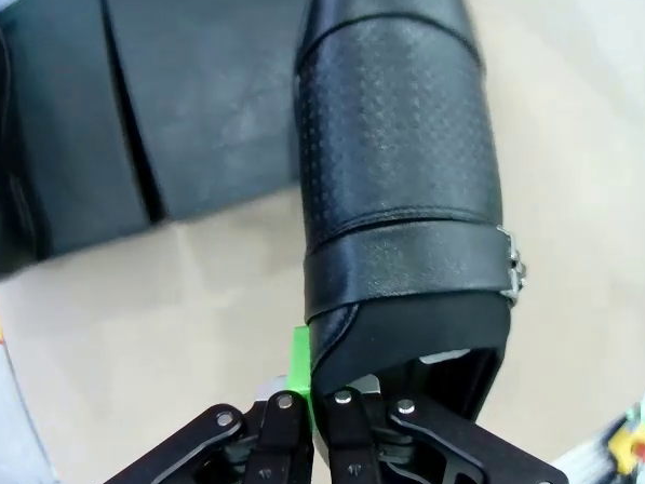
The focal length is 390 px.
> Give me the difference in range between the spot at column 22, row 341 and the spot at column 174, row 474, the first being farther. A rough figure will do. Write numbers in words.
Twenty-five centimetres.
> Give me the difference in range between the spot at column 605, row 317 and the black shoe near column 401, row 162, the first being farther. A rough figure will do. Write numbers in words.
Twenty-eight centimetres.
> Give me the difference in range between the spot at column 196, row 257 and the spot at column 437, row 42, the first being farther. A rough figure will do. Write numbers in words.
Twenty-four centimetres.
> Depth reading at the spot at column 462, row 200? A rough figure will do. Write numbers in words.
Eleven centimetres.
